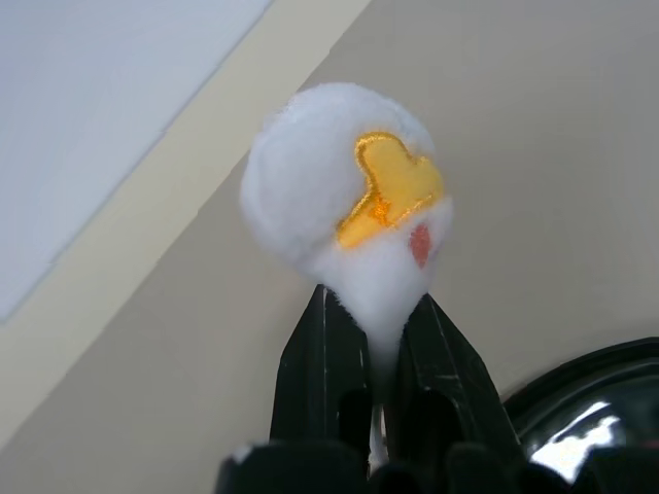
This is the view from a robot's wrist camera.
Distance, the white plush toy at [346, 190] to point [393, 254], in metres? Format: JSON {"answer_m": 0.015}
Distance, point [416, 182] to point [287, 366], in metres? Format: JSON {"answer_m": 0.042}
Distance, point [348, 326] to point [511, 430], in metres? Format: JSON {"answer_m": 0.029}
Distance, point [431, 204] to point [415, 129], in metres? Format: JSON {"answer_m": 0.022}
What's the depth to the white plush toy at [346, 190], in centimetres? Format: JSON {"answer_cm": 7.5}
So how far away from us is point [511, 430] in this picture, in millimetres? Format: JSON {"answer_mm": 60}
